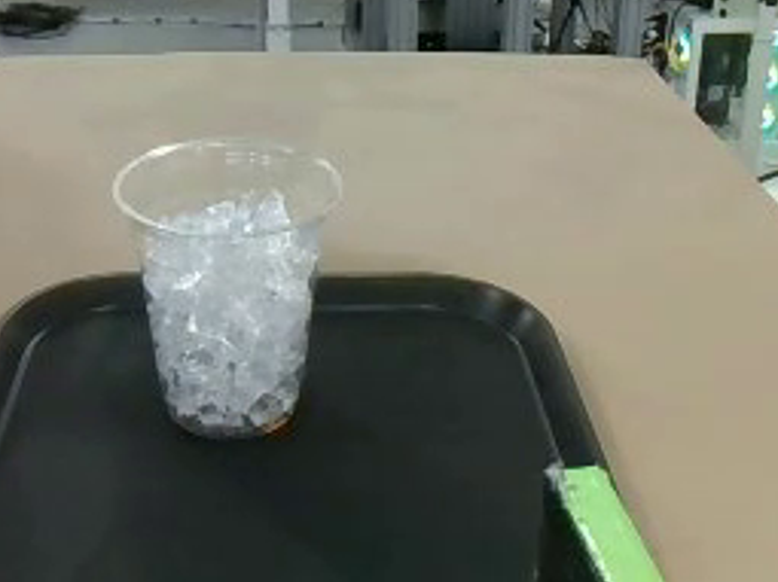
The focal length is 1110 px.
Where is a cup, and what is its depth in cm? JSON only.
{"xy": [221, 315], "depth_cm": 42.5}
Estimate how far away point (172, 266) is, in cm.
41.8
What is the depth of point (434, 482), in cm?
42.9
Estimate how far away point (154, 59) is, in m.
0.917
